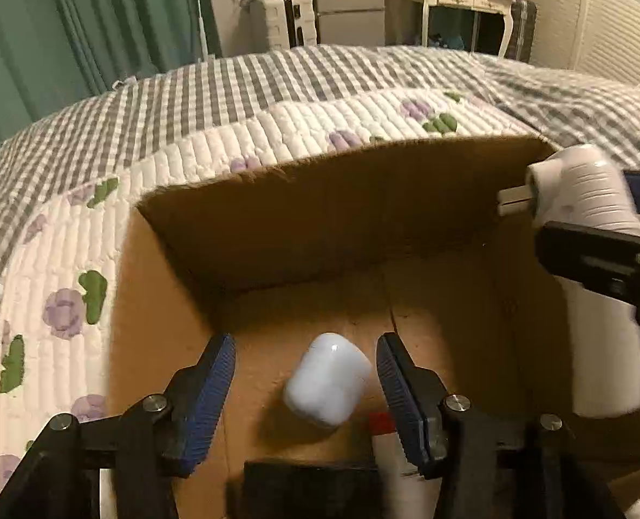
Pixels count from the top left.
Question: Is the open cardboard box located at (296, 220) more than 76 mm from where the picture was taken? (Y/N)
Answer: Y

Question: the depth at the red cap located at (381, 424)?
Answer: 159 mm

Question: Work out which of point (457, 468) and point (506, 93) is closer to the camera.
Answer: Point (457, 468)

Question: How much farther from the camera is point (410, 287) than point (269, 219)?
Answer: 58 mm

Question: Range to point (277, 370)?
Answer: 202 mm

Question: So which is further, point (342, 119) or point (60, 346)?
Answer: Point (342, 119)

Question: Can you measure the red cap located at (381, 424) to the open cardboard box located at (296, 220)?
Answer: 117 mm

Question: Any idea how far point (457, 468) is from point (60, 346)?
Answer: 260 mm

